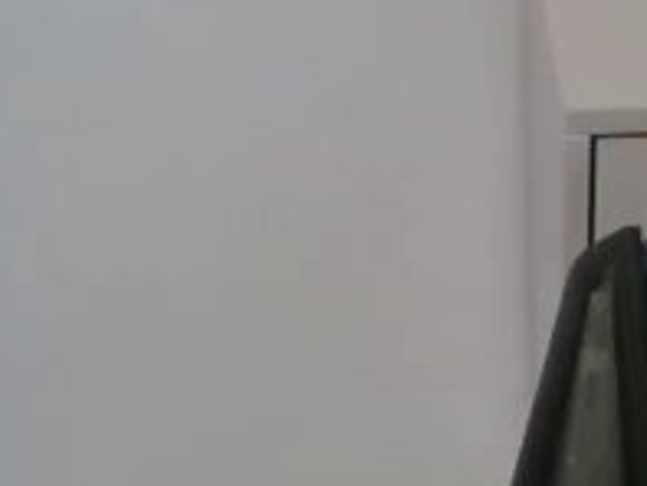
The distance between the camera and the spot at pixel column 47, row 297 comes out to 714 mm.
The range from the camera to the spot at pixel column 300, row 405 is 741 mm.
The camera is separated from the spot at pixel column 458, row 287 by 683 mm.
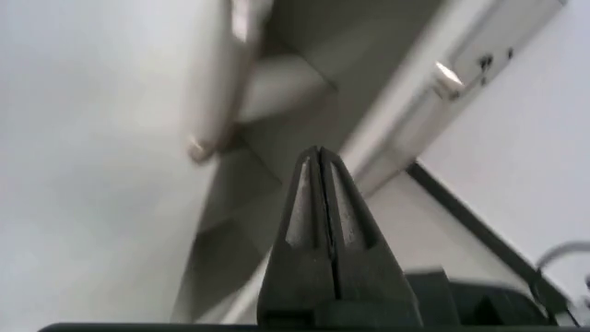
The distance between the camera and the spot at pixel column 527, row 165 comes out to 935 mm.
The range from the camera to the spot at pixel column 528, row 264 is 1024 mm.
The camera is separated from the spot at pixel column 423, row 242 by 1059 mm.
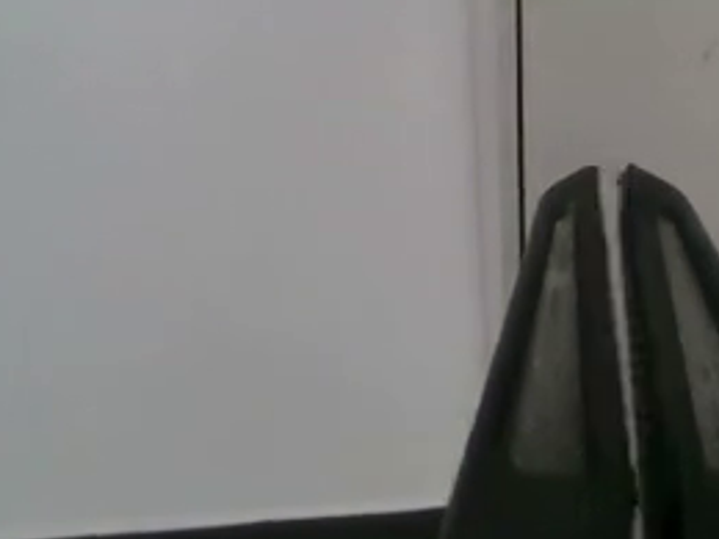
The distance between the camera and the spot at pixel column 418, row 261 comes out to 729 mm.
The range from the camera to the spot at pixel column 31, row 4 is 626 mm.
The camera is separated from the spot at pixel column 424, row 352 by 786 mm.
